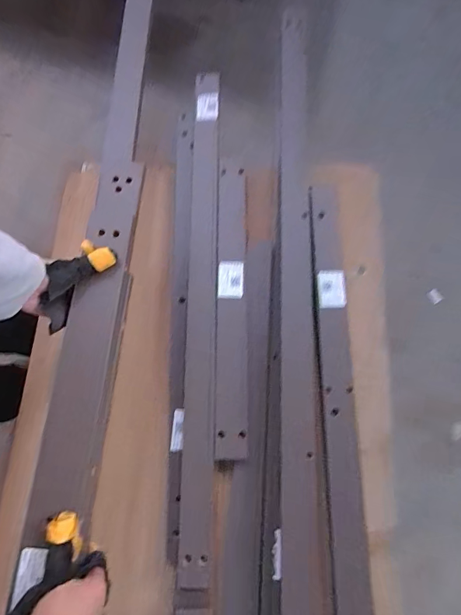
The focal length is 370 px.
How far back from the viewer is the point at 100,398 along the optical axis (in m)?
0.450

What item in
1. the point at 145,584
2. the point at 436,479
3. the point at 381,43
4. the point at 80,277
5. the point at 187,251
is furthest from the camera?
the point at 381,43

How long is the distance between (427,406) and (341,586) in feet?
1.473

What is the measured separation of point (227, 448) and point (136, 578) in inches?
8.64

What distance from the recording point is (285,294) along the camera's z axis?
24.50 inches

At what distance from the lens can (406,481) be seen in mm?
788

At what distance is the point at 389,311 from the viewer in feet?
2.770

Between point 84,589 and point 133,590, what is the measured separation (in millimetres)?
191

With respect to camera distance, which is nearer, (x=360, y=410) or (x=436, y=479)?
(x=360, y=410)

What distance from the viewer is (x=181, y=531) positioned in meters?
0.525

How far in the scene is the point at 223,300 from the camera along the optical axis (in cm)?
63.8

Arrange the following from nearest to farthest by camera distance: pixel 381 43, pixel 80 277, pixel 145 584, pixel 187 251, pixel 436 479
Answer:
pixel 80 277, pixel 145 584, pixel 187 251, pixel 436 479, pixel 381 43

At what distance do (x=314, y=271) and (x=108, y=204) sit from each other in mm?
344

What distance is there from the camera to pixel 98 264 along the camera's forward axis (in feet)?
1.545

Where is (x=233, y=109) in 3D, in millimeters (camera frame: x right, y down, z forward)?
(8, -611, 1134)

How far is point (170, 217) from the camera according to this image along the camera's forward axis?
704 mm

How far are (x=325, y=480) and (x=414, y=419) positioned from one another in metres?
0.387

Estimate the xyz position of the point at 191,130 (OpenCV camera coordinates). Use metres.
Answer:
(-0.074, -0.333, 0.689)

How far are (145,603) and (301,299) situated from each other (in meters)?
0.503

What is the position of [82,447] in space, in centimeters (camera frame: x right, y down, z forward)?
(-17.3, 16.3, 42.7)

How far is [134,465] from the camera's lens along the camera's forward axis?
0.570 meters

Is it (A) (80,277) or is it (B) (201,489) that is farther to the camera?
(B) (201,489)

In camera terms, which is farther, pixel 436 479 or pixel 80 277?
pixel 436 479
